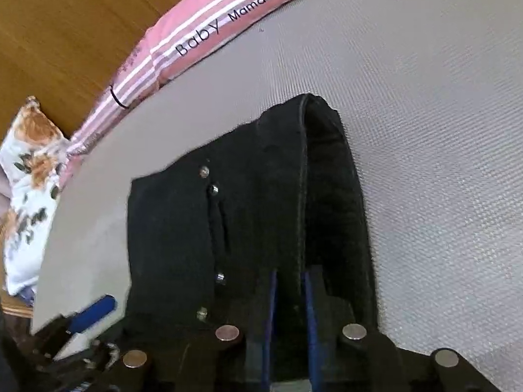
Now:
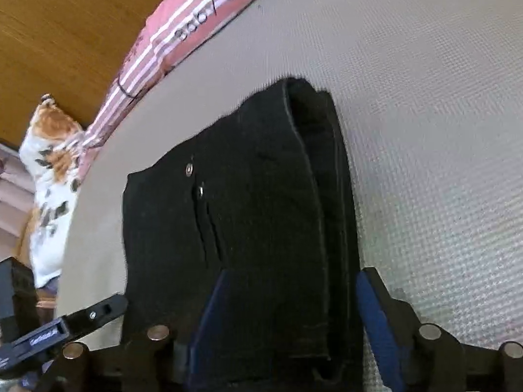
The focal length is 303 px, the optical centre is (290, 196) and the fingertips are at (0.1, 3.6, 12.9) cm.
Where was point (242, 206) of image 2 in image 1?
[256, 210]
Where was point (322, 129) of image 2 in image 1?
[335, 141]
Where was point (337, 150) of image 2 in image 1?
[348, 159]
